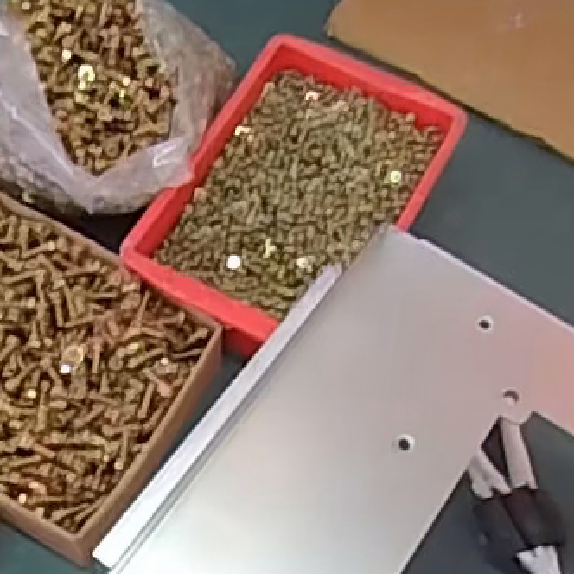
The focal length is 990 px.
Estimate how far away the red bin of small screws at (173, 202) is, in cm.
59.2
